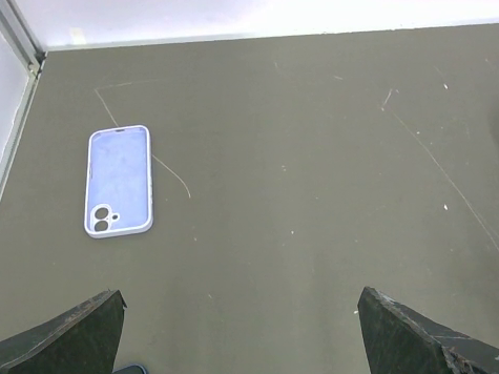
whats the distance to the light blue case @ (118, 182) from the gripper fingers
Give it in millimeters.
=> approximately 381 mm
